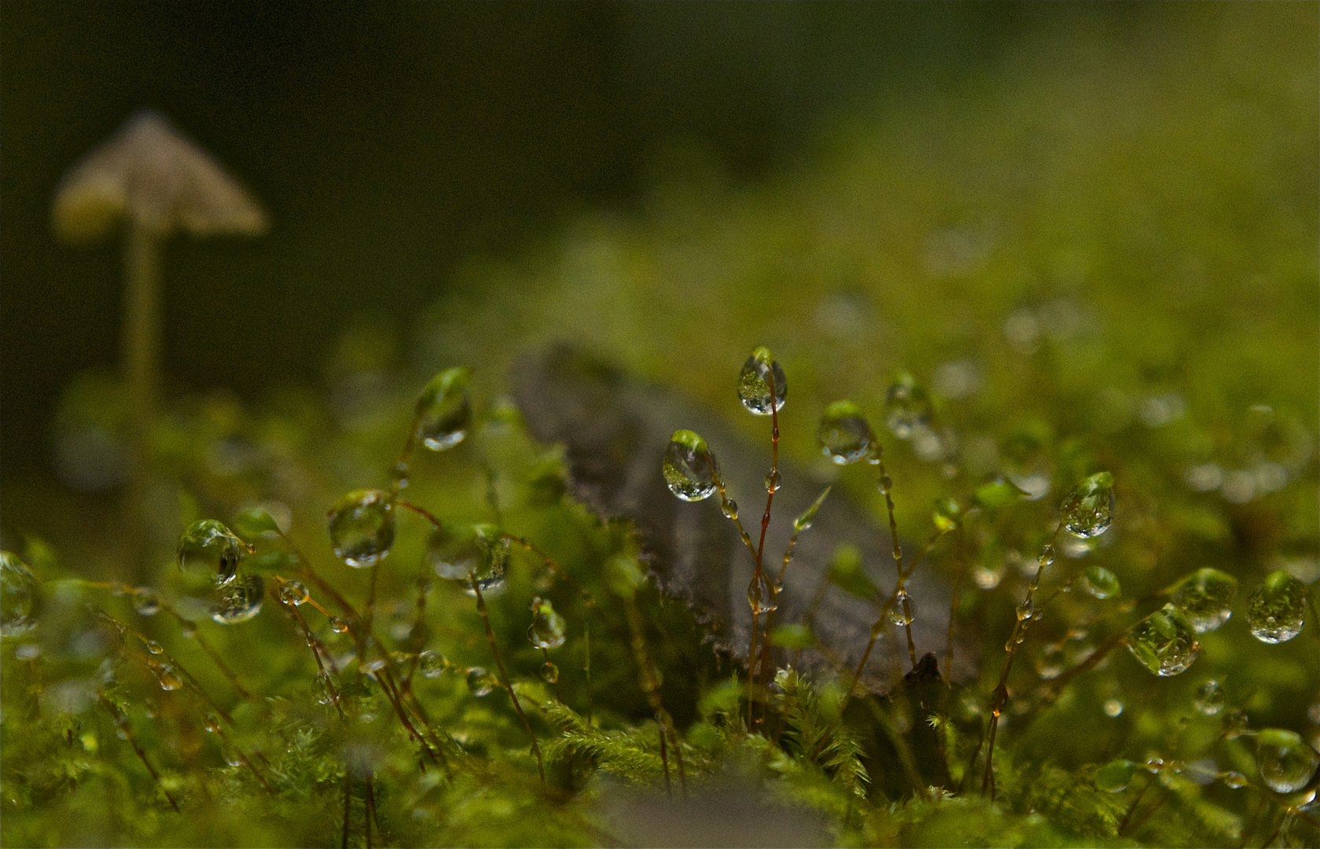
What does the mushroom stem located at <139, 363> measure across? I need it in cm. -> Around 0.2 cm across.
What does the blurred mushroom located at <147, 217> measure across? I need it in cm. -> Around 1.4 cm across.
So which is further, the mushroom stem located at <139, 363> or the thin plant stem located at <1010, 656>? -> The mushroom stem.
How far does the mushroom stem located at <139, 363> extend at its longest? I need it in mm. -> Maybe 24 mm.
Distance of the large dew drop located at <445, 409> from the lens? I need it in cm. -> About 3.9 cm.
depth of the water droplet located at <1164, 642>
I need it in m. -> It's 0.038 m away.
